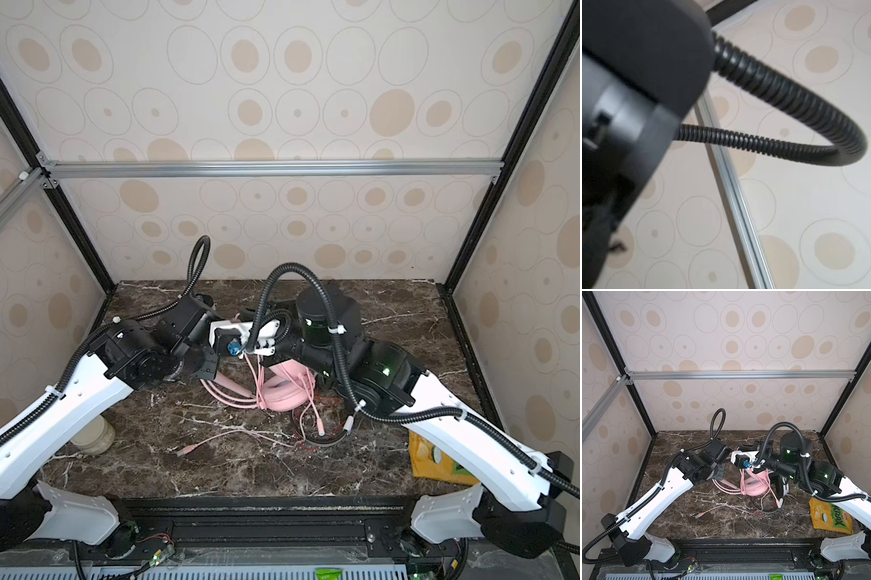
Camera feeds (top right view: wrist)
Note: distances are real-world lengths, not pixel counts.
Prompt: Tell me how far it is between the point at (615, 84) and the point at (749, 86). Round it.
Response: 4cm.

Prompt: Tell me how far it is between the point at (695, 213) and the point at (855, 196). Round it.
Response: 30cm.

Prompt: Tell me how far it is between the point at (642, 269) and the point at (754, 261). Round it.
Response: 26cm.

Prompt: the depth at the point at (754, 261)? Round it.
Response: 57cm.

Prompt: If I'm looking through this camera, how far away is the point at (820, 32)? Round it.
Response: 71cm.

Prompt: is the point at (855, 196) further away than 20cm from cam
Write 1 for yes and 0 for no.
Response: 1

